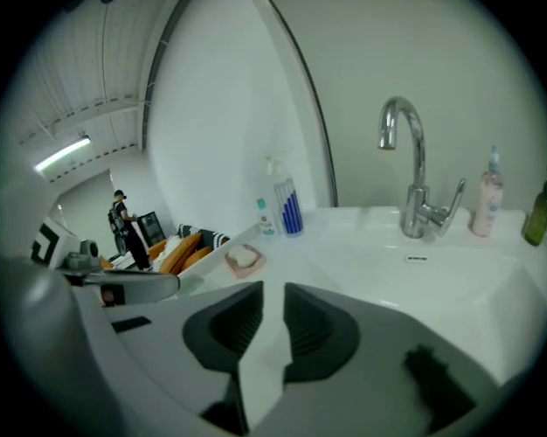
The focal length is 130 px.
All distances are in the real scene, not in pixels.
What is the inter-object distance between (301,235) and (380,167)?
0.365 m

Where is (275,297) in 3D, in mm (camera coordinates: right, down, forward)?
(4, 137, 208)

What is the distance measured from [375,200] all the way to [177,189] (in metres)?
1.735

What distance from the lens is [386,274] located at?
0.175m

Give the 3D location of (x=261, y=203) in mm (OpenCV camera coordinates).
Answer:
(-36, -47, 399)

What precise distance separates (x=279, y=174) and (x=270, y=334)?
0.325 meters

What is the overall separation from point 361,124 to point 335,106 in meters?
0.114

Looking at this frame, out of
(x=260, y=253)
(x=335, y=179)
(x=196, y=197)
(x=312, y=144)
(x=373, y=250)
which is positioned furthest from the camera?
(x=196, y=197)

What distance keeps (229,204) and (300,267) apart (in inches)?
22.31

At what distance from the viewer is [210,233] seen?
101.3 centimetres

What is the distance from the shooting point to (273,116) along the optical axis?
35.6 cm

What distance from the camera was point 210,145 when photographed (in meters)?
0.612

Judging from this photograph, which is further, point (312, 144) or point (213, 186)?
point (213, 186)

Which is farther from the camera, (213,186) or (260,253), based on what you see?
(213,186)

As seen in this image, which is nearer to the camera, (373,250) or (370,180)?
(373,250)

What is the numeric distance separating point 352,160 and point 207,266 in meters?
0.591

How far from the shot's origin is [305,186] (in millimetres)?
402

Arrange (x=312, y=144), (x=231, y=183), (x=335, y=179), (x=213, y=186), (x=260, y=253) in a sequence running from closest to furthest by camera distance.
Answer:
(x=260, y=253) < (x=312, y=144) < (x=335, y=179) < (x=231, y=183) < (x=213, y=186)

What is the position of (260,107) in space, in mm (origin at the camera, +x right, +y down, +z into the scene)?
(-43, -374, 361)

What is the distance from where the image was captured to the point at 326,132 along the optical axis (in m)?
0.423

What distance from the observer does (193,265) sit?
327 millimetres

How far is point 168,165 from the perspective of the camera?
1.256 meters

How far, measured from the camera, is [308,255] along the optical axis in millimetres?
298
